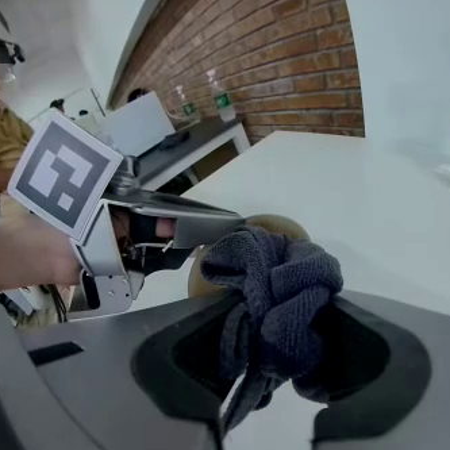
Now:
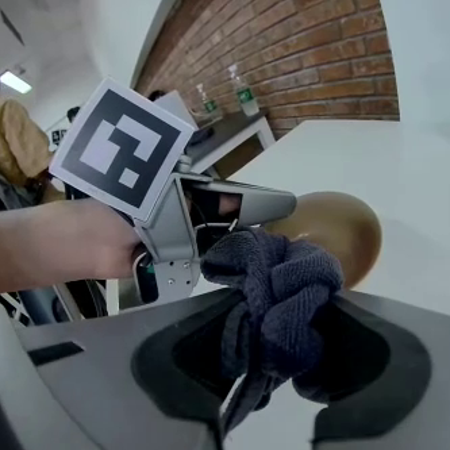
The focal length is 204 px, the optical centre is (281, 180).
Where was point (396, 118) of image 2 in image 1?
[362, 134]
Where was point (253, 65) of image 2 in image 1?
[231, 71]
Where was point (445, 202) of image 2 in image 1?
[396, 227]
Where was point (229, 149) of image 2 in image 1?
[204, 153]
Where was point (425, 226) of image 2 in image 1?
[370, 252]
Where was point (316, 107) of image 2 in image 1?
[291, 117]
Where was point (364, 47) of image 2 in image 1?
[338, 60]
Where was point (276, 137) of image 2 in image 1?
[251, 143]
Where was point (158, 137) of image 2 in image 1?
[90, 166]
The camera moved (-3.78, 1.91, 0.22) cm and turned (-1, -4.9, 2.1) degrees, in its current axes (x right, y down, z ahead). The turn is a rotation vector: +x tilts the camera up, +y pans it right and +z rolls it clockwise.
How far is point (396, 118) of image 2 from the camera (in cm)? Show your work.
In image 1: (362, 134)
Lens distortion: too large to triangulate
Estimated depth ≈ 51.4 cm
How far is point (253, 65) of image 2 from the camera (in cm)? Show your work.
In image 1: (231, 71)
Lens distortion: too large to triangulate
Estimated depth ≈ 76.4 cm
